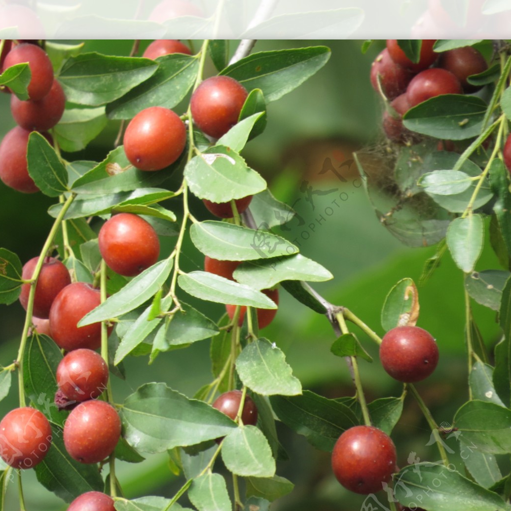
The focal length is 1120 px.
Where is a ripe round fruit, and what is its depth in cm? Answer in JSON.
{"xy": [72, 314], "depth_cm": 36.8}
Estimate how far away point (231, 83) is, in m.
0.380
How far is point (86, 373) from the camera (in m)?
0.351
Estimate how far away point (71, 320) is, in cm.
36.8
